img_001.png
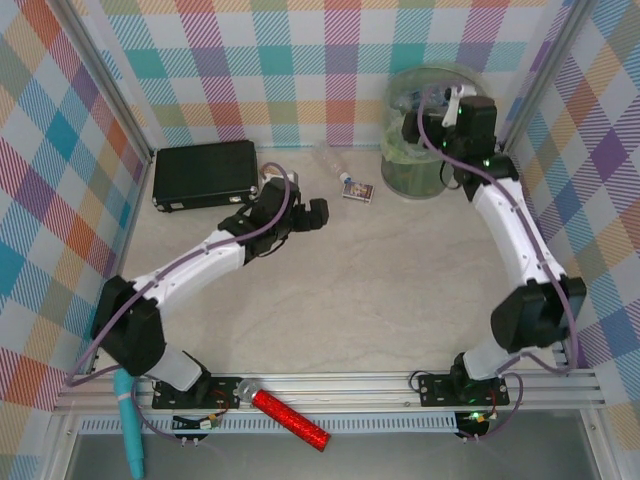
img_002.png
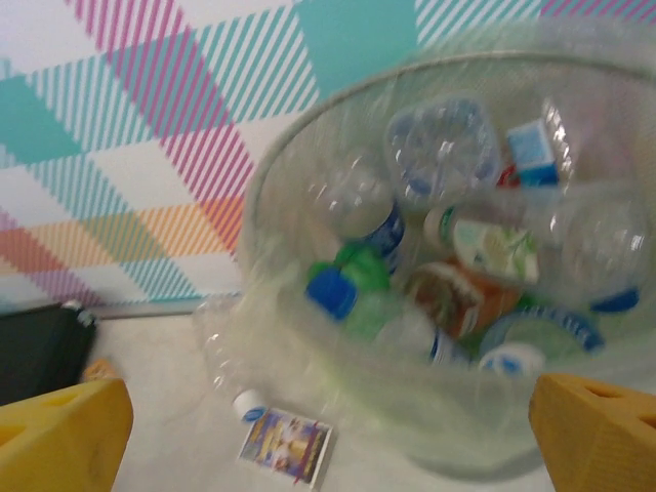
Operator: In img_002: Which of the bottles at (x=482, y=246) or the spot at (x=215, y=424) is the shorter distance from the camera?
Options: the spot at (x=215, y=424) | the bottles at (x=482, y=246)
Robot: the bottles at (x=482, y=246)
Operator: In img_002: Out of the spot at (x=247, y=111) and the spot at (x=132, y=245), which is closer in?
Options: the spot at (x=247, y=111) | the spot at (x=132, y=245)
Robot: the spot at (x=247, y=111)
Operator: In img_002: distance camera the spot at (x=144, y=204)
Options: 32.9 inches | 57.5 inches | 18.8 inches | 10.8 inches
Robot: 18.8 inches
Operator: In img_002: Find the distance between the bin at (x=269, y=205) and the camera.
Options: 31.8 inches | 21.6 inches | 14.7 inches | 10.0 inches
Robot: 10.0 inches
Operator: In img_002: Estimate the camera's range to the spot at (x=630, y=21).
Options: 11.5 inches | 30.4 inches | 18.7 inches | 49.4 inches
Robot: 11.5 inches
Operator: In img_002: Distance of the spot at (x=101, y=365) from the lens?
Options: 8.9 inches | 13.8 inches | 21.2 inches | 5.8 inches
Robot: 21.2 inches
